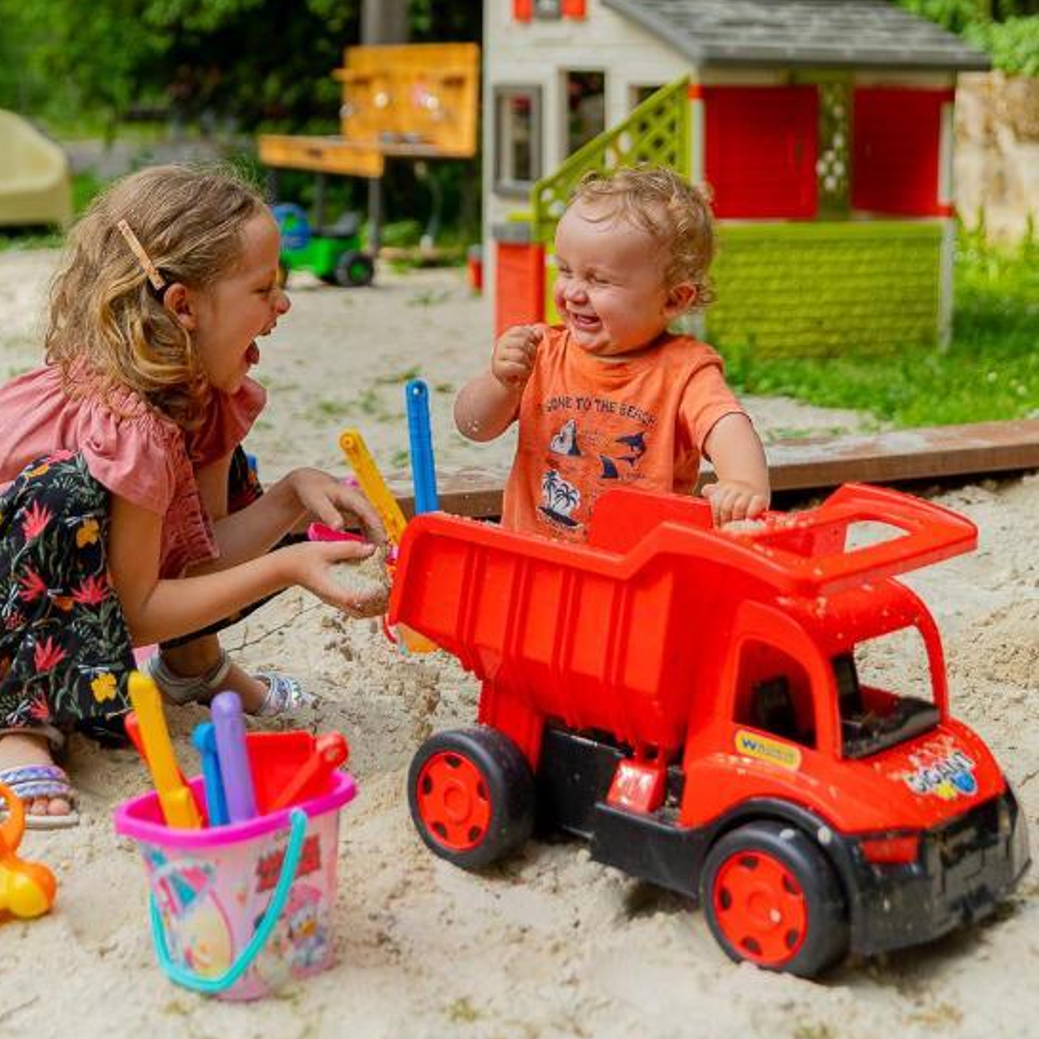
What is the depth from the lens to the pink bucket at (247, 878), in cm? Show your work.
Edges: (247, 733), (247, 1002)
Actual size parallel to the image plane ≈ 27.6 cm
Apparent size = 1002 - 733 = 269 px
Focal length ≈ 1720 px
Distance = focal length · actual size / apparent size = 1720 · 27.6 / 269 = 176.5 cm
